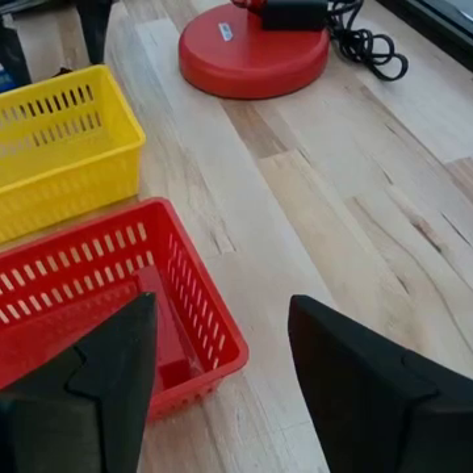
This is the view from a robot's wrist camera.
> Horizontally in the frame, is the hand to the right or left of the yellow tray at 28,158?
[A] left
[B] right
B
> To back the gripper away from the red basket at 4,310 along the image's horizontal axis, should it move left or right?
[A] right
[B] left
A
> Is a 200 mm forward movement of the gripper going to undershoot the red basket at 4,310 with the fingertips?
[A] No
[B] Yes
A
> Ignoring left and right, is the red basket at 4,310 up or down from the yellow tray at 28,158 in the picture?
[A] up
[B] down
B
